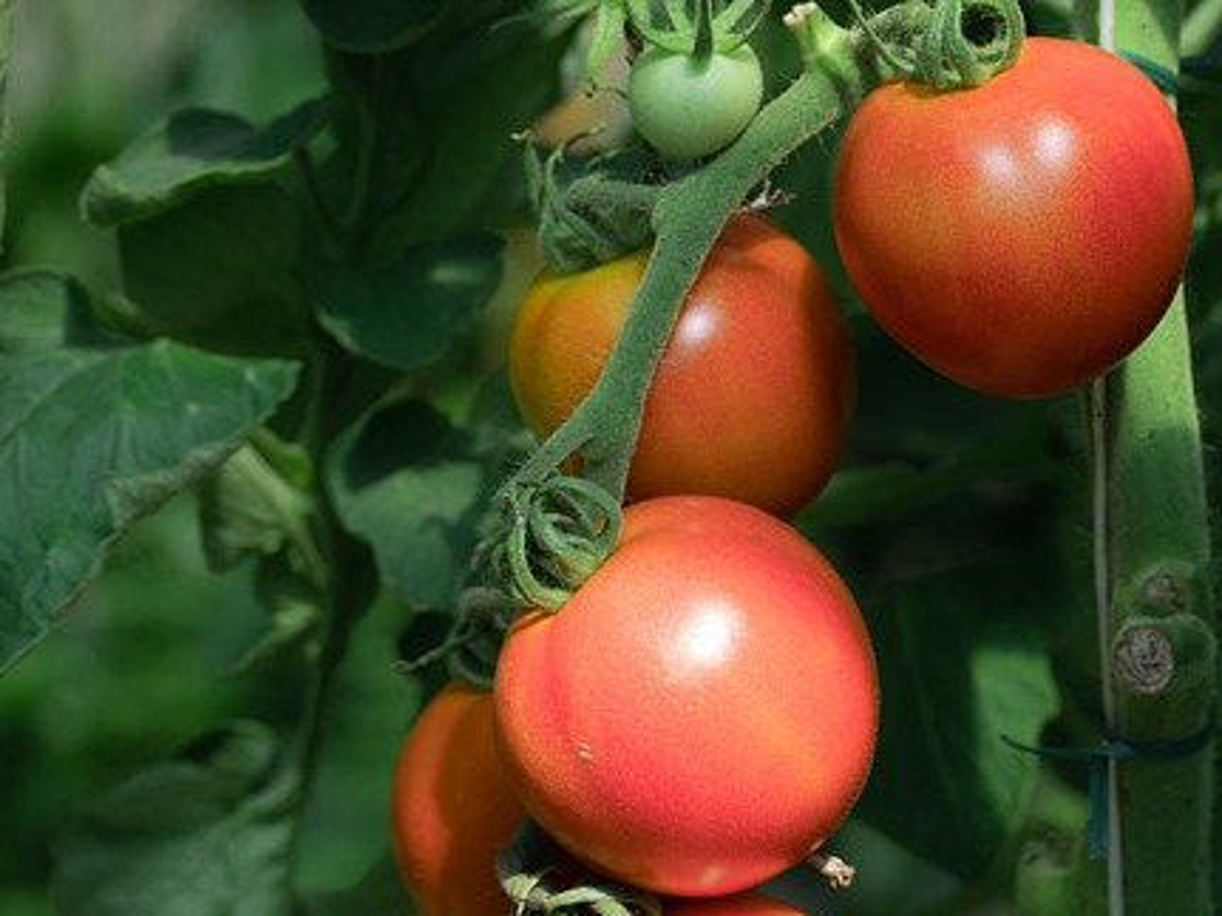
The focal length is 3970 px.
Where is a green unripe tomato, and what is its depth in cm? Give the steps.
Location: (693, 97)
Opposite edges: (630, 112), (761, 86)
Apparent size = √((761 − 630)² + (112 − 86)²) = 134 px
Actual size ≈ 2.3 cm
Depth = focal length × actual size ÷ apparent size = 3970 × 2.3 ÷ 134 = 68.1 cm
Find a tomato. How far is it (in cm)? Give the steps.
Location: (693, 701)
Opposite edges: (599, 869), (789, 528)
Apparent size = √((789 − 599)² + (869 − 528)²) = 390 px
Actual size ≈ 6.5 cm
Depth = focal length × actual size ÷ apparent size = 3970 × 6.5 ÷ 390 = 66.2 cm
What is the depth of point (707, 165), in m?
0.693
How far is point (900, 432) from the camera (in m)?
0.944
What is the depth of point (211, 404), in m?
0.808
